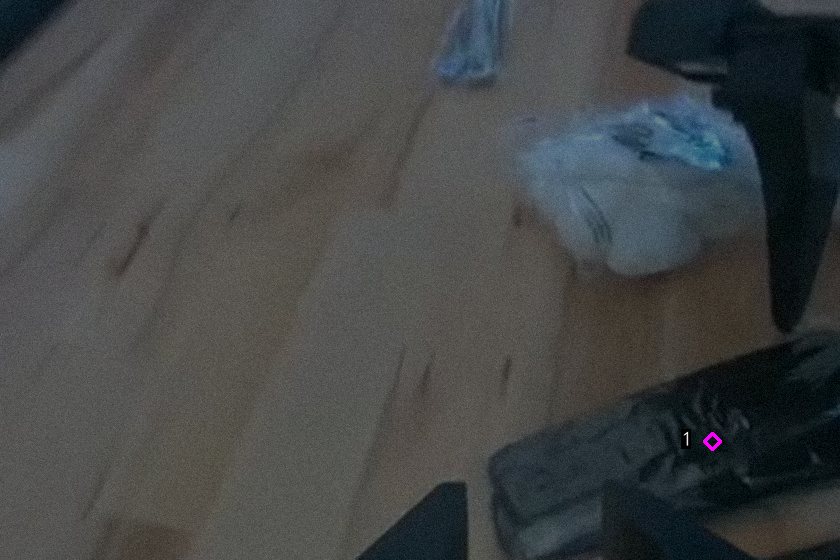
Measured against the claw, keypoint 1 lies right.
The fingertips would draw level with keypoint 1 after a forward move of 4 inches.
